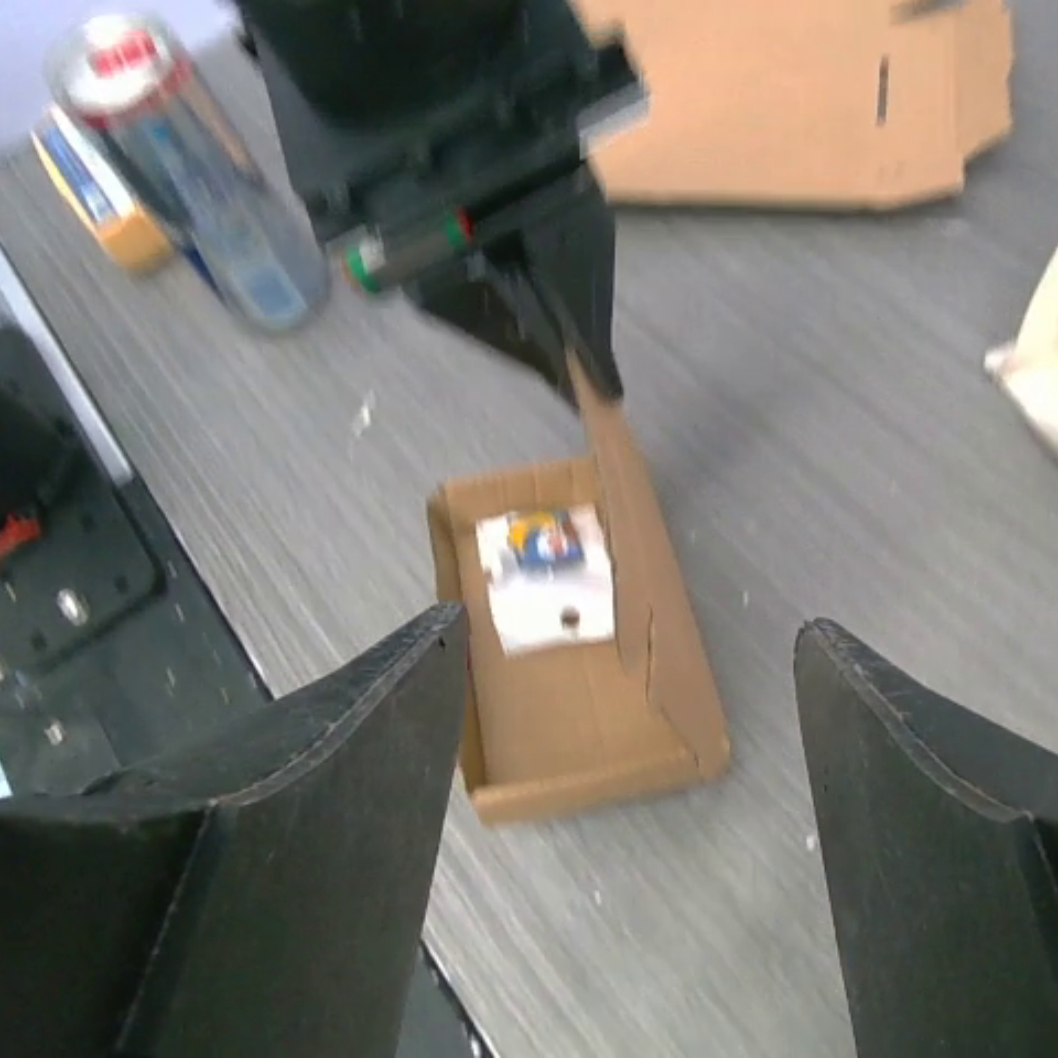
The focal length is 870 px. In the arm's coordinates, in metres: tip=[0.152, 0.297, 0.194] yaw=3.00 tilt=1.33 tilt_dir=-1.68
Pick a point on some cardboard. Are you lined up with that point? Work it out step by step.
Cardboard: pixel (849, 104)
Going straight down, the gripper lands at: (700, 800)
Gap right in the picture ≈ 0.087 m
Gap up in the picture ≈ 0.344 m
Picture right, in the arm's axes = (cos(yaw), sin(yaw)) = (cos(3.00), sin(3.00)) = (-0.990, 0.141)
Picture up, in the arm's axes = (-sin(yaw), cos(yaw)) = (-0.141, -0.990)
Move = gap right · picture right + gap up · picture up = 0.087 · (-0.990, 0.141) + 0.344 · (-0.141, -0.990) = (-0.135, -0.328) m
Goal = tip + move = (0.152, 0.297) + (-0.135, -0.328) = (0.017, -0.031) m
Length of the move = √((-0.135)² + (-0.328)²) = 0.355 m
Lined up (within 0.02 m)? 0.355 ≥ 0.02, so no
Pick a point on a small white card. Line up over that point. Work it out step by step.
Small white card: pixel (545, 560)
Going straight down, the gripper lands at: (700, 800)
Gap right in the picture ≈ -0.057 m
Gap up in the picture ≈ 0.089 m
Picture right, in the arm's axes = (cos(yaw), sin(yaw)) = (cos(3.00), sin(3.00)) = (-0.990, 0.141)
Picture up, in the arm's axes = (-sin(yaw), cos(yaw)) = (-0.141, -0.990)
Move = gap right · picture right + gap up · picture up = -0.057 · (-0.990, 0.141) + 0.089 · (-0.141, -0.990) = (0.044, -0.096) m
Goal = tip + move = (0.152, 0.297) + (0.044, -0.096) = (0.196, 0.201) m
Length of the move = √(0.044² + (-0.096)²) = 0.106 m
Lined up before the move (within 0.02 m)? 0.106 ≥ 0.02, so no
